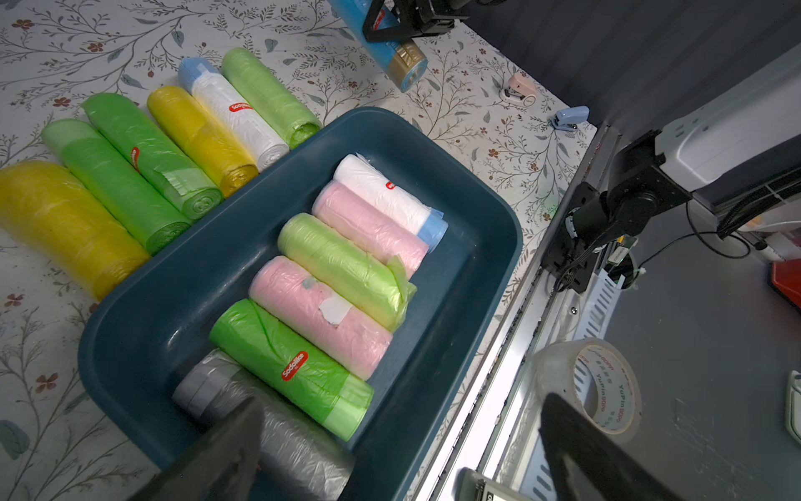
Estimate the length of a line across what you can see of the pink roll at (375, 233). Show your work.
Physical size ≈ 12.8 cm
Opposite edges: (320, 194), (419, 264)
Size in pixels = √((419 − 320)² + (264 − 194)²) = 121 px
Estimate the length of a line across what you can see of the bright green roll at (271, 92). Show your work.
Physical size ≈ 4.7 cm
Opposite edges: (254, 109), (281, 83)
Size in pixels = √((281 − 254)² + (109 − 83)²) = 37 px
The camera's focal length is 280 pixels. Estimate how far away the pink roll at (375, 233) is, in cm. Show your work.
Depth = focal length × physical size ÷ size in pixels = 280 × 12.8 ÷ 121 = 29.6 cm
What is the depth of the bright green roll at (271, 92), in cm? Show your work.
Depth = focal length × physical size ÷ size in pixels = 280 × 4.7 ÷ 37 = 35.6 cm
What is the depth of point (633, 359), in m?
0.381
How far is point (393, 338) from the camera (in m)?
0.306
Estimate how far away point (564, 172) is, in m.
0.498
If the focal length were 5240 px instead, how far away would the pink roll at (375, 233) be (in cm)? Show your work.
Depth = focal length × physical size ÷ size in pixels = 5240 × 12.8 ÷ 121 = 554.3 cm
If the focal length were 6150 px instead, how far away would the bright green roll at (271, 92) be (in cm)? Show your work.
Depth = focal length × physical size ÷ size in pixels = 6150 × 4.7 ÷ 37 = 781.2 cm
